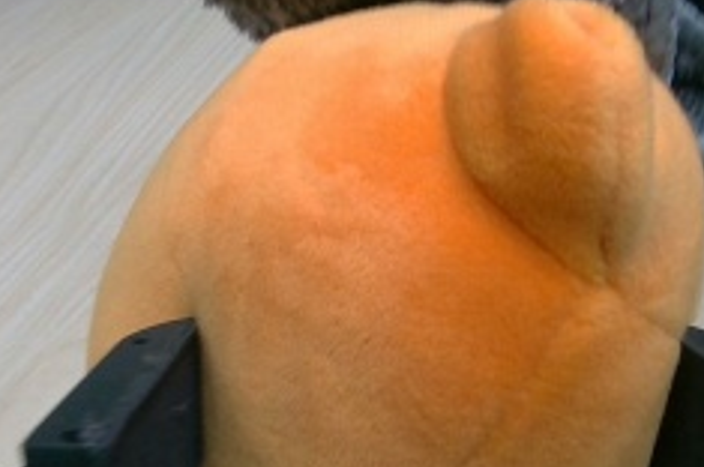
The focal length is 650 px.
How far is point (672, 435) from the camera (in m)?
0.087
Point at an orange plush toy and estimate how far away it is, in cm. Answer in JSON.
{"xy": [402, 351], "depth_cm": 7.3}
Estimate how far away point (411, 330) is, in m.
0.073
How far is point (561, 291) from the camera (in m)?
0.071
